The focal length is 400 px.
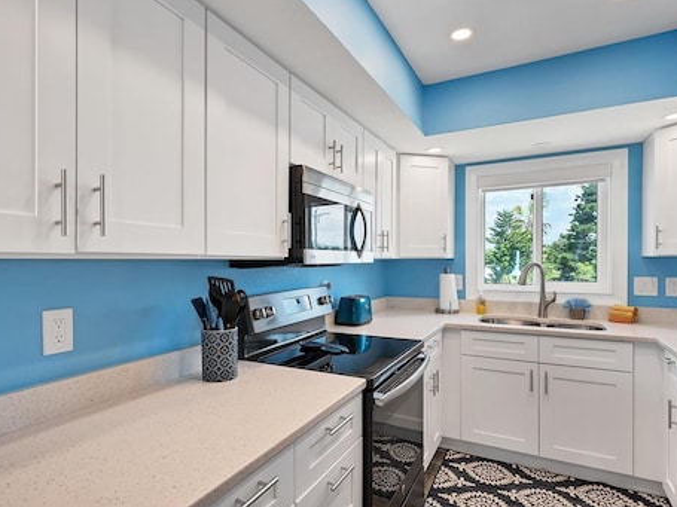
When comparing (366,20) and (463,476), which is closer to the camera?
(366,20)

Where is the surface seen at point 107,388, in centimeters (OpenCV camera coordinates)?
(-72, 42, 119)

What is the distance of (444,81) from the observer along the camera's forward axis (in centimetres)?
263

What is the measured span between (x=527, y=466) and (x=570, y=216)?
183cm

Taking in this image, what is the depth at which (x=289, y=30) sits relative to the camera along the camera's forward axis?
1.40m

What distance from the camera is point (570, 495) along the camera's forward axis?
2311mm

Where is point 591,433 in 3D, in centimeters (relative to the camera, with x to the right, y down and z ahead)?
(150, 107, 245)

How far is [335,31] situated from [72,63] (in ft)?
3.09

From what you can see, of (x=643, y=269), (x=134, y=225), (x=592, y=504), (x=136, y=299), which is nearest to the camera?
(x=134, y=225)

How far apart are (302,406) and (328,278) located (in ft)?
4.85

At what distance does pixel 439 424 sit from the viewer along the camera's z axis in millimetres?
2715

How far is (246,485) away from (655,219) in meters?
2.82

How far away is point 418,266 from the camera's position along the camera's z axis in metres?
3.48

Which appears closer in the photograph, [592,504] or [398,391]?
[398,391]

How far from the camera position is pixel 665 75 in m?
2.09

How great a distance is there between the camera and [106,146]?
0.91 m

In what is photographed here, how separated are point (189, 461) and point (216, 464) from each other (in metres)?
0.06

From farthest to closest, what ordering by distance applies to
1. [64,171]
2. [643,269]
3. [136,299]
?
[643,269]
[136,299]
[64,171]

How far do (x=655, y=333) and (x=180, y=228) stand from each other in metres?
2.69

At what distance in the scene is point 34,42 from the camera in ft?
2.53

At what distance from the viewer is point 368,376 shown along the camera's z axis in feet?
4.85

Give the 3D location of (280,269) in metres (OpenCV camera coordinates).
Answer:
(-0.32, 0.09, 2.12)

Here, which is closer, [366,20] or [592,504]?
[366,20]
